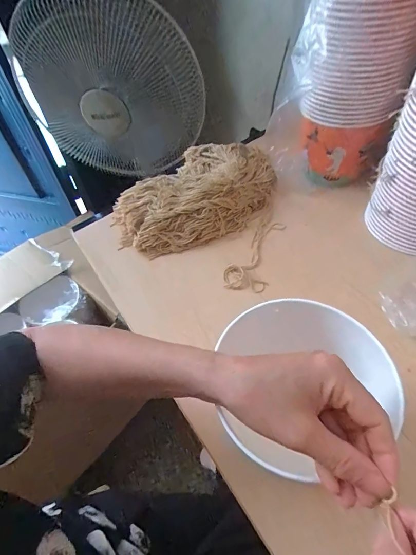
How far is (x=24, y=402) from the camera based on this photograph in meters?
0.27

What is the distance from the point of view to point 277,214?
612 mm

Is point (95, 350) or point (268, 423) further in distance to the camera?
point (95, 350)

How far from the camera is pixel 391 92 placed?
504 mm

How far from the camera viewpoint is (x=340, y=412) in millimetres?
237

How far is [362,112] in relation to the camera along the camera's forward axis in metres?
0.53

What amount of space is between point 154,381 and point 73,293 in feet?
2.38

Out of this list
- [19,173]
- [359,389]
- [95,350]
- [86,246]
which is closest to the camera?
[359,389]

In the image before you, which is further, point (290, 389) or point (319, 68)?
point (319, 68)

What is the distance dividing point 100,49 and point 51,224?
0.90 m

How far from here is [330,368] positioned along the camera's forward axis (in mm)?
221

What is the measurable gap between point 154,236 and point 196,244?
0.08 meters

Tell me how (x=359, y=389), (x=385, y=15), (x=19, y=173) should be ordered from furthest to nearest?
(x=19, y=173) → (x=385, y=15) → (x=359, y=389)

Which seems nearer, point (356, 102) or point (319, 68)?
point (319, 68)

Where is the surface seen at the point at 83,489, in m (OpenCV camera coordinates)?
(-0.182, 0.311, 0.460)

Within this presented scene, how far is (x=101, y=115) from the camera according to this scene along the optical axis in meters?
0.74

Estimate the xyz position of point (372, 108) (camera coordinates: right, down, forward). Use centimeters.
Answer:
(27.5, -28.3, 52.3)

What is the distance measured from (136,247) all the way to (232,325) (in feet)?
1.04

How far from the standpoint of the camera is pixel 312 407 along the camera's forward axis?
0.706 ft

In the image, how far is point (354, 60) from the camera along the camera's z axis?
465 millimetres

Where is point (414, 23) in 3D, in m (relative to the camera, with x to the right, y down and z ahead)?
(0.291, -0.357, 0.441)

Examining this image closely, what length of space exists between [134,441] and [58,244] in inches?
29.85

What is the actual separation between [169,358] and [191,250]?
334 millimetres
